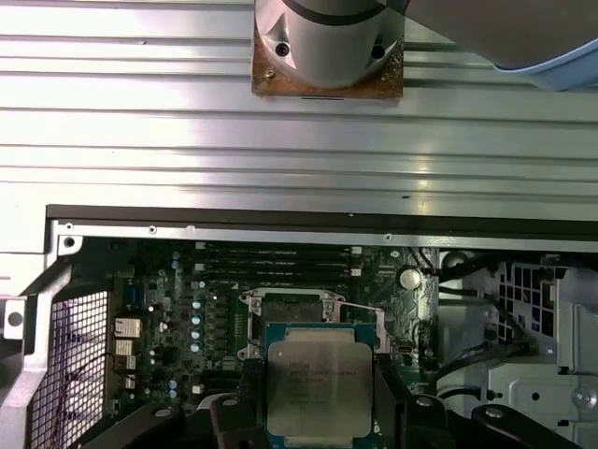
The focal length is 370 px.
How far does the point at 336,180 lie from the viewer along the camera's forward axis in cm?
39.1

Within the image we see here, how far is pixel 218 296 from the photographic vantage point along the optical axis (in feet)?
1.185

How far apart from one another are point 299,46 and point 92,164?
0.247 m

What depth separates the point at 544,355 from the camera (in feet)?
0.961

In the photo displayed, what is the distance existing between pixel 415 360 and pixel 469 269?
10.6 cm

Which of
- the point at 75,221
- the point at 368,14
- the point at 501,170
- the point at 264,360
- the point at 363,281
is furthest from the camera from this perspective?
the point at 501,170

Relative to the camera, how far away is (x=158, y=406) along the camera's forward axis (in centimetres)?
10.4

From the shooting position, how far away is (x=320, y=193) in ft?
1.281

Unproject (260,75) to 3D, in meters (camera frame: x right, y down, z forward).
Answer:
(-0.039, -0.160, 0.386)

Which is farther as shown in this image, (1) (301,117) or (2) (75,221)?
(1) (301,117)

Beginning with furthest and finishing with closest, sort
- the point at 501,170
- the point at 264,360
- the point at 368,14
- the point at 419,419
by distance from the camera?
the point at 501,170 → the point at 368,14 → the point at 264,360 → the point at 419,419

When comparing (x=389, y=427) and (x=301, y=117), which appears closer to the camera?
(x=389, y=427)

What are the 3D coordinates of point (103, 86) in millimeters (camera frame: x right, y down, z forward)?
(-209, -153, 396)

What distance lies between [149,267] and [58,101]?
0.689ft

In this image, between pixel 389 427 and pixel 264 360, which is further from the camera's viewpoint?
pixel 264 360

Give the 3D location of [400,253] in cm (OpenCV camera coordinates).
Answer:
(10.1, 2.5, 36.3)

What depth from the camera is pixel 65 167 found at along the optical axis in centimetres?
39.3

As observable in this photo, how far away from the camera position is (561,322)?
280 millimetres

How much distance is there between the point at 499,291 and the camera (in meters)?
0.366

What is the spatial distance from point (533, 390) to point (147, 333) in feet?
1.098

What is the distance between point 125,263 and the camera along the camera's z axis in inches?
13.14

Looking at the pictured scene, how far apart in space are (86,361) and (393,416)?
270 mm

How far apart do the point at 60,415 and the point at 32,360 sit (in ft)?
0.175
